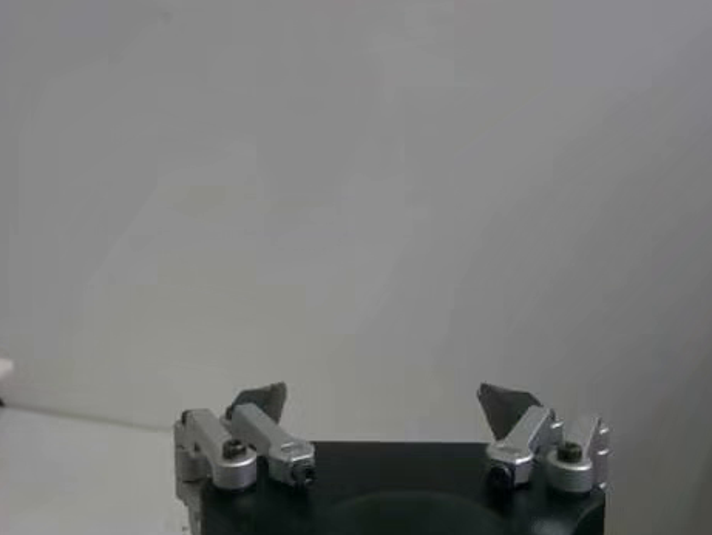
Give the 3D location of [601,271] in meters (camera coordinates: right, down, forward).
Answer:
(0.255, 0.004, 0.521)

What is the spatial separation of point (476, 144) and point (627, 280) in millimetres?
212

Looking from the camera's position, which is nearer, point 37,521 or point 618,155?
point 37,521

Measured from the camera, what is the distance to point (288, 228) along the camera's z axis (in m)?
0.551

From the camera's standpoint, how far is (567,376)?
0.546m

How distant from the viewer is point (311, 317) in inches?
22.14

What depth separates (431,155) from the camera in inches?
20.45

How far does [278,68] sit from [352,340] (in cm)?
29.8

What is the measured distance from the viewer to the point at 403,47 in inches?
19.83

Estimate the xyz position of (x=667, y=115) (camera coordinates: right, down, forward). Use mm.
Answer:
(303, -148, 487)

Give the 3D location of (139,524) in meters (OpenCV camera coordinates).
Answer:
(-0.195, 0.232, 0.451)

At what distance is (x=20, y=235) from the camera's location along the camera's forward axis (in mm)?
572

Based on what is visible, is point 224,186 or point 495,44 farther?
point 224,186

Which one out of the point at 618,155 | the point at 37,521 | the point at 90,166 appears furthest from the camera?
the point at 90,166

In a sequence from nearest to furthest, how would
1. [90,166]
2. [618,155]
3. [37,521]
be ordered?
[37,521] < [618,155] < [90,166]

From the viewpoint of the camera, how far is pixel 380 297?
0.551 m

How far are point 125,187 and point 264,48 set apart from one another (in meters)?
0.213

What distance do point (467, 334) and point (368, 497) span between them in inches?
16.84

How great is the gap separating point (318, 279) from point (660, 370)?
380mm

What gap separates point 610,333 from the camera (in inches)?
20.94

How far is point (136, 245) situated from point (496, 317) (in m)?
0.404

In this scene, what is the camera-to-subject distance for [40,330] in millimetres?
588

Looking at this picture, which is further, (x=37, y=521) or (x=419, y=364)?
(x=419, y=364)
